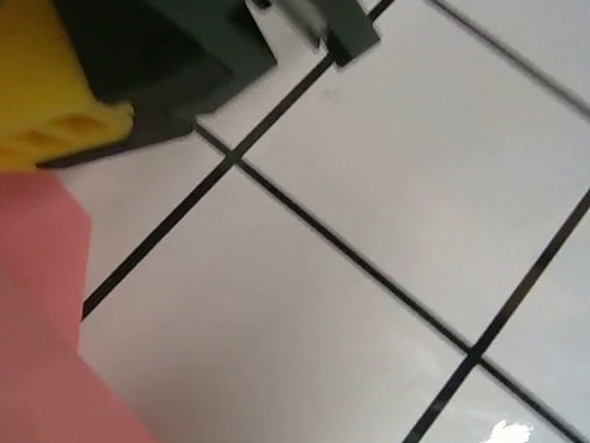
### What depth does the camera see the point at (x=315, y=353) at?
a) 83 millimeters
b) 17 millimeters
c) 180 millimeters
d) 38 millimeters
c

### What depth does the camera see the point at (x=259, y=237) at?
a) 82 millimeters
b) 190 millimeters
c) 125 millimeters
b

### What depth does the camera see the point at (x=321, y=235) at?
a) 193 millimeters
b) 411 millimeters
a

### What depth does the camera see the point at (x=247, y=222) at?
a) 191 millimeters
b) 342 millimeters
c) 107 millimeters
a

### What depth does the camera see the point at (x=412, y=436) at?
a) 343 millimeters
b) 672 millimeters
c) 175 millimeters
c

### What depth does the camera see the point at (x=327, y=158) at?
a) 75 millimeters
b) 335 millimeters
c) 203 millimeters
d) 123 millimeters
c

